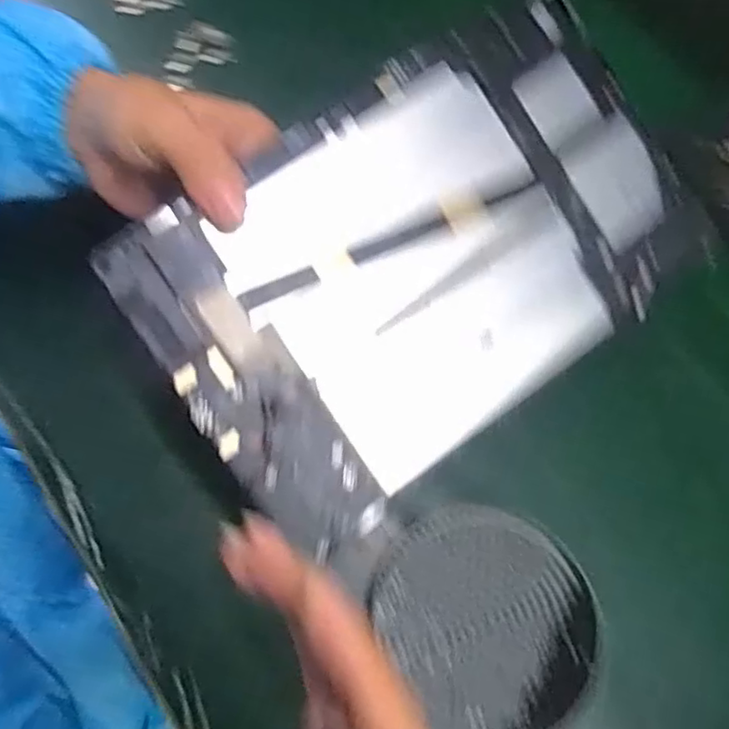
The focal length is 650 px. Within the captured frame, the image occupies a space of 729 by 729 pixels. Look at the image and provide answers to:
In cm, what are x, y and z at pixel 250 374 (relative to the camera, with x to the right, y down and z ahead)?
(-4.6, 0.4, 26.0)

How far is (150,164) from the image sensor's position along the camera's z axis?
26.5 centimetres

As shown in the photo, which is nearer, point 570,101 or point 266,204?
point 266,204

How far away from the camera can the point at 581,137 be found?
298mm

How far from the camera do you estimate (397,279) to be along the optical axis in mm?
275

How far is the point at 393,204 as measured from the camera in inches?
10.85

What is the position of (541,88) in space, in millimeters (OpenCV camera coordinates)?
(78, -122, 293)

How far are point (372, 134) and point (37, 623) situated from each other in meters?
0.333

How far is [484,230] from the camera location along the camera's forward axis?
0.934 ft

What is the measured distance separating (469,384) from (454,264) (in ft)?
0.168

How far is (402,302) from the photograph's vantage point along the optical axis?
0.275 meters

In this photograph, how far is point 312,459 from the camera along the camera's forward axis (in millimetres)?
263

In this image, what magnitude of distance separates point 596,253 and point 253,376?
162 mm

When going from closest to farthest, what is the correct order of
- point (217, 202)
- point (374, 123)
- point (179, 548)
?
point (217, 202)
point (374, 123)
point (179, 548)

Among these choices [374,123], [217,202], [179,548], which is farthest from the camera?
[179,548]

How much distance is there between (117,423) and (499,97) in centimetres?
26.2

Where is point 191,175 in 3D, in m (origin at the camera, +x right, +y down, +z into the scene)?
(-0.068, -0.074, 0.249)

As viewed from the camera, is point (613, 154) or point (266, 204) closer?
point (266, 204)

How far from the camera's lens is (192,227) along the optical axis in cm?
25.6

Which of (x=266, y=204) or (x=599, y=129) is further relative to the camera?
(x=599, y=129)

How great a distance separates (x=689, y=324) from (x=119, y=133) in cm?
33.1

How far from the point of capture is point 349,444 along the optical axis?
0.268 m
